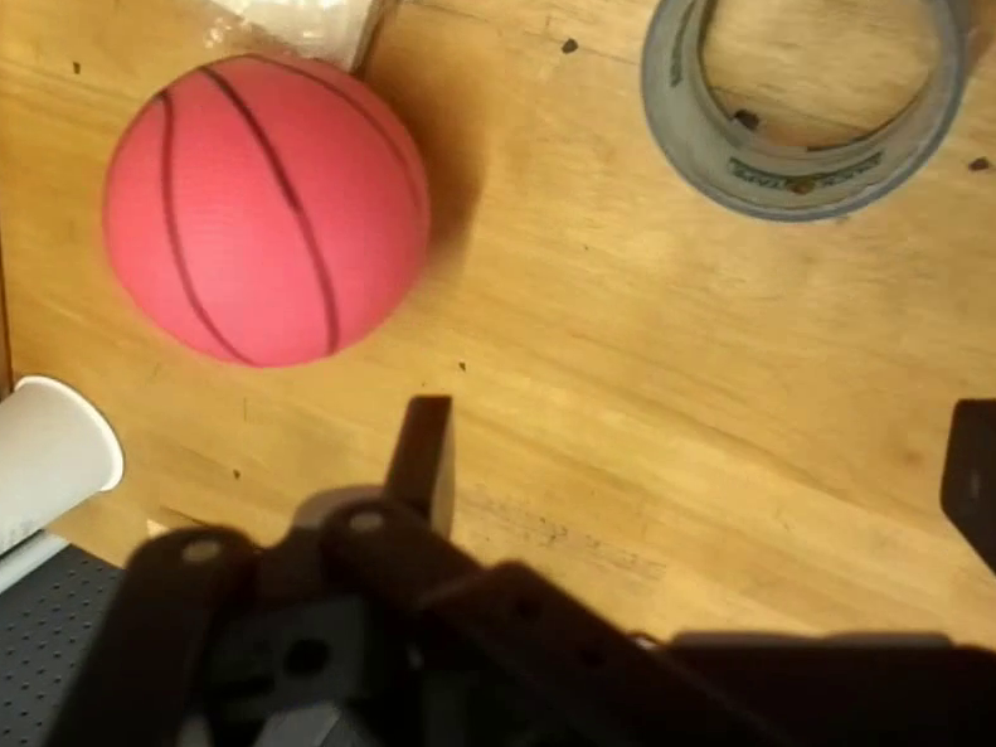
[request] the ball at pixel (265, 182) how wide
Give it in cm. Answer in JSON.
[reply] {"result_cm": 11}
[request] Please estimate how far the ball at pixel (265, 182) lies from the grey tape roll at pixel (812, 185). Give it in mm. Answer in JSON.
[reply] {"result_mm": 176}
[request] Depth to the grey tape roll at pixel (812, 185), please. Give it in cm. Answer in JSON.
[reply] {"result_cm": 29}
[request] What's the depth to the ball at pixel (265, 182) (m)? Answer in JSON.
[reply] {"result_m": 0.30}
